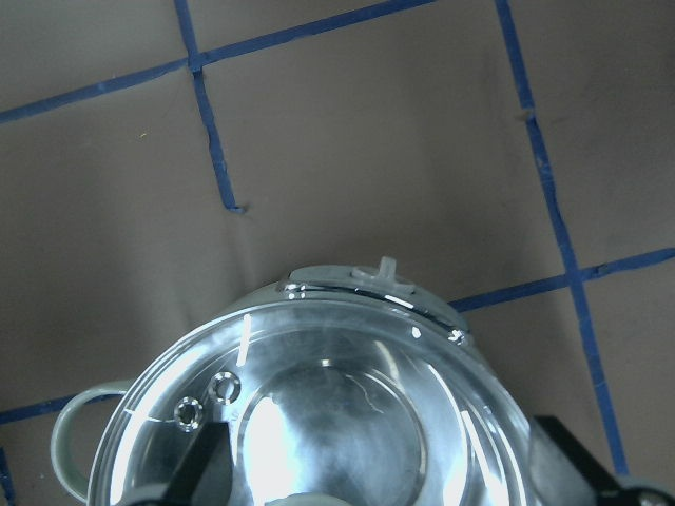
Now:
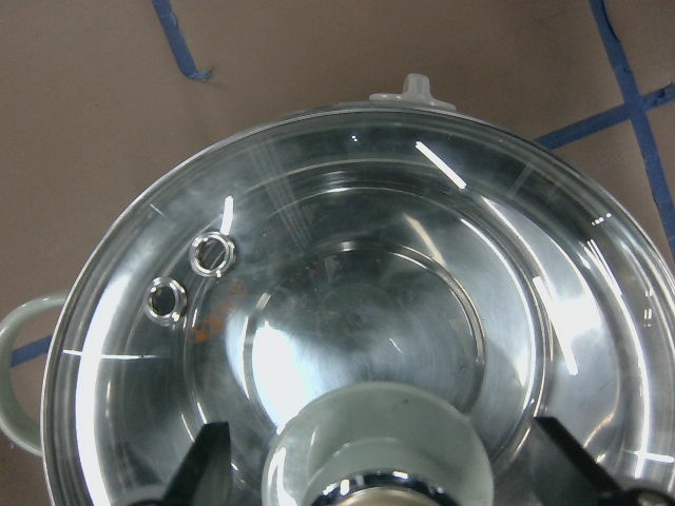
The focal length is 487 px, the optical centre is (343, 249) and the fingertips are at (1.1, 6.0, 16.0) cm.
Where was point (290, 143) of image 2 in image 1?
[286, 312]
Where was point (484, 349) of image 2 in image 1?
[427, 459]
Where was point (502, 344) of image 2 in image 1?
[441, 457]
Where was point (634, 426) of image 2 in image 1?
out of view
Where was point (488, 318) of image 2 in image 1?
[432, 435]
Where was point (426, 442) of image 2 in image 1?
out of view
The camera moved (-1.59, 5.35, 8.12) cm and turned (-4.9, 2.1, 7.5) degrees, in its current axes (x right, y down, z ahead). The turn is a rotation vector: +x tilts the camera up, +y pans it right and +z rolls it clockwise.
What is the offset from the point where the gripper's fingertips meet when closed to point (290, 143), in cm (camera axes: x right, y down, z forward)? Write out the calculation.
Match in image 1: (286, 312)
Lens distortion: small
Without the rotation = (286, 312) rotated by (4.9, -2.1, -7.5) degrees = (274, 278)
Disparity in y = 278 - 143 = 135 px
Pixels from centre = 278 - 249 = 29 px
Depth = (focal length * move down - pixels from centre * move ahead) / disparity = (487 * 5.35 - 29 * 8.12) / 135 = (2605.45 - 235.48) / 135 = 2369.97 / 135 = 17.6 cm
Right of the camera = (x - centre x) * depth / focal length = (290 - 343) * 17.6 / 487 = -1.9 cm
Down from the camera = (y - centre y) * depth / focal length = (143 - 249) * 17.6 / 487 = -3.8 cm
Offset = (right, down, depth) - fingertips = (-1.9, -3.8, 17.6) - (1.1, 6.0, 16.0) = (-3.0, -9.8, 1.6) cm
Would the fingertips close on that exact spot? no
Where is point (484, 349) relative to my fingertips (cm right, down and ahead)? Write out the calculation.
Match in image 1: (427, 459)
Lens distortion: small
Without the rotation = (427, 459) rotated by (4.9, -2.1, -7.5) degrees = (429, 399)
Disparity in x = 429 - 484 = -55 px
Pixels from centre = 429 - 343 = 86 px
Depth = (focal length * move right - pixels from centre * move ahead) / disparity = (487 * (-1.59) - 86 * 8.12) / (-55) = (-774.33 - 698.32) / (-55) = -1472.65 / (-55) = 26.8 cm
Right of the camera = (x - centre x) * depth / focal length = (484 - 343) * 26.8 / 487 = 7.8 cm
Down from the camera = (y - centre y) * depth / focal length = (349 - 249) * 26.8 / 487 = 5.5 cm
Offset = (right, down, depth) - fingertips = (7.8, 5.5, 26.8) - (1.1, 6.0, 16.0) = (6.7, -0.5, 10.8) cm
Would the fingertips close on that exact spot? no
